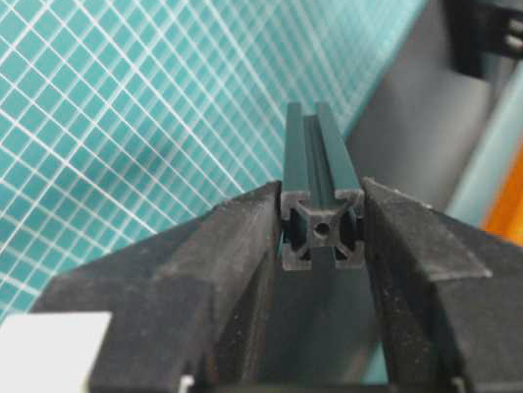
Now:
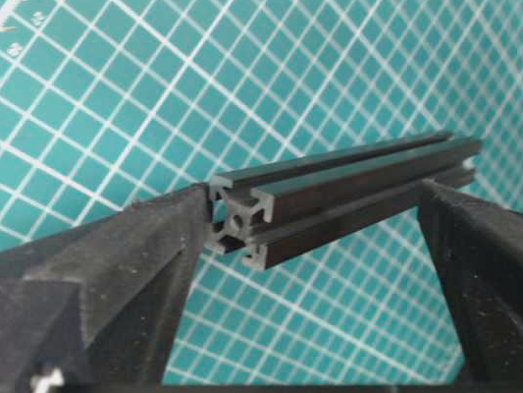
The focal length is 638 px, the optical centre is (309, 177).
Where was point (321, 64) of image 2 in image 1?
[168, 6]
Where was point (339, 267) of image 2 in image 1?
[170, 184]
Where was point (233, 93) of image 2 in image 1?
[97, 19]
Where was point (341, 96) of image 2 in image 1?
[182, 36]
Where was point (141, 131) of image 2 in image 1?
[20, 40]
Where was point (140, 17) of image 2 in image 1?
out of view
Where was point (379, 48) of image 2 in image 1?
[213, 0]
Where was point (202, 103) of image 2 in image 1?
[71, 24]
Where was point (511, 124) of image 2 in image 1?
[309, 80]
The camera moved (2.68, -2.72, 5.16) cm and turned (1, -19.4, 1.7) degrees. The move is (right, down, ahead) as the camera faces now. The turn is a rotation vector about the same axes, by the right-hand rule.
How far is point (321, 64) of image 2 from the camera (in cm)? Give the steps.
Match in image 1: (168, 6)
Lens distortion: small
With the camera's turn undone = (168, 6) rotated by (-1, 19.4, -1.7) degrees = (382, 22)
Shift in x = 382 - 321 = 61 px
Pixels from centre = 382 - 309 = 73 px
Depth = (focal length × move right - pixels from centre × move ahead) / shift = (638 × 2.68 - 73 × 5.16) / 61 = (1709.84 - 376.68) / 61 = 1333.16 / 61 = 21.9 cm
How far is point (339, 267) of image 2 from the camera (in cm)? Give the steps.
Match in image 1: (170, 184)
Lens distortion: small
With the camera's turn undone = (170, 184) rotated by (-1, 19.4, -1.7) degrees = (389, 196)
Shift in y = 196 - 267 = -71 px
Pixels from centre = 196 - 177 = 19 px
Depth = (focal length × move down - pixels from centre × move ahead) / shift = (638 × (-2.72) - 19 × 5.16) / (-71) = (-1735.36 - 98.04) / (-71) = -1833.4 / (-71) = 25.8 cm
